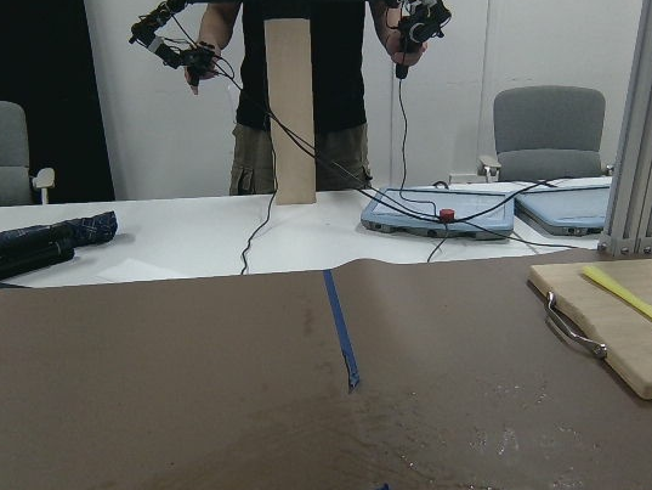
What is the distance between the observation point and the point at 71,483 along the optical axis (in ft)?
1.291

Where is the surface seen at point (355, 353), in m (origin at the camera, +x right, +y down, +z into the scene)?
(0.028, 0.102, 0.533)

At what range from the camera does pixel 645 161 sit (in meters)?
0.670

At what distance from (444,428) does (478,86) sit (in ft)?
7.823

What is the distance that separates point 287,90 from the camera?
1217mm

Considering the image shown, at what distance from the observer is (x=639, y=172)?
2.211ft

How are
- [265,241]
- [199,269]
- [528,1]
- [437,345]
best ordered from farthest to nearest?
[528,1] > [265,241] > [199,269] > [437,345]

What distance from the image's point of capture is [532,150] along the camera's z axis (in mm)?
2269

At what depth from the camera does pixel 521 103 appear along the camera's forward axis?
221.7 centimetres

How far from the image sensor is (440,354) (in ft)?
1.732

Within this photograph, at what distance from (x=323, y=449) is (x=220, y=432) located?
8.3cm

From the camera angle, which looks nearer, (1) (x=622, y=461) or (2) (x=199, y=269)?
(1) (x=622, y=461)

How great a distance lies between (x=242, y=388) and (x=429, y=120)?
7.515 ft

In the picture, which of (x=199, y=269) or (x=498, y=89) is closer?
(x=199, y=269)

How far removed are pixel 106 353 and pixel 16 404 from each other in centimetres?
8.9

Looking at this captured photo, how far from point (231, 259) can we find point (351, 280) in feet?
1.294

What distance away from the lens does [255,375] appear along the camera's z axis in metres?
0.506

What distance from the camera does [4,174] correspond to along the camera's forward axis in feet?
7.106

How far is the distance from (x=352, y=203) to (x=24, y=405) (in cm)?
90.6

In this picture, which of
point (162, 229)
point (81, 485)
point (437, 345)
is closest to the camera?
point (81, 485)

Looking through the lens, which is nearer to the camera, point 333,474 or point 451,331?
point 333,474

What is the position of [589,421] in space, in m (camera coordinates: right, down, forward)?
(0.205, 0.137, 0.433)

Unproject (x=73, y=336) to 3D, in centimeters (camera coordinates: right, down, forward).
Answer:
(-25.6, 9.3, 58.0)
